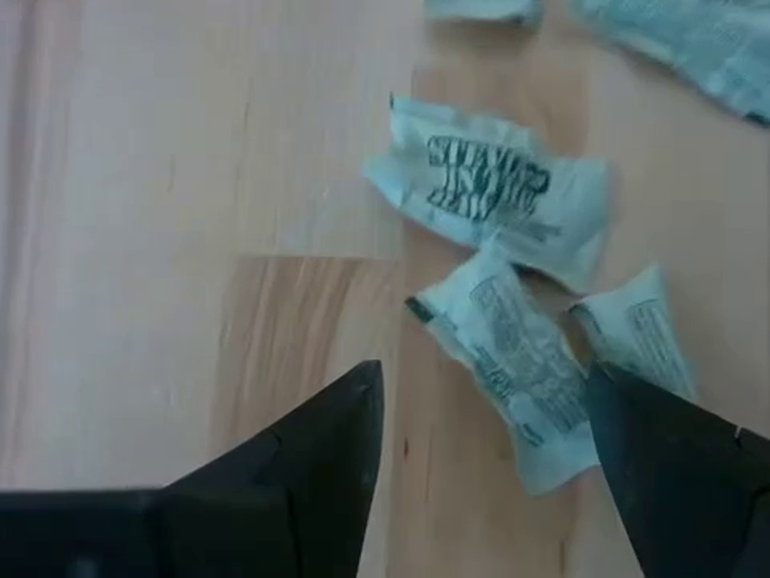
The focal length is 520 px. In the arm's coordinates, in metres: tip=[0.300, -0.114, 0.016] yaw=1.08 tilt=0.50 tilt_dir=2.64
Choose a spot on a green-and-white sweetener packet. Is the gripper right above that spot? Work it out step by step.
Green-and-white sweetener packet: pixel (466, 174)
Going straight down, the gripper lands at: (487, 384)
Offset right in the picture ≈ -0.004 m
Offset up in the picture ≈ 0.046 m
Picture right, in the arm's axes = (cos(yaw), sin(yaw)) = (cos(1.08), sin(1.08)) = (0.471, 0.882)
Picture up, in the arm's axes = (-sin(yaw), cos(yaw)) = (-0.882, 0.471)
Move = offset right · picture right + offset up · picture up = -0.004 · (0.471, 0.882) + 0.046 · (-0.882, 0.471) = (-0.042, 0.018) m
Goal = tip + move = (0.300, -0.114) + (-0.042, 0.018) = (0.258, -0.096) m
Length of the move = √((-0.042)² + 0.018²) = 0.046 m
Lined up (within 0.02 m)? 0.046 ≥ 0.02, so no
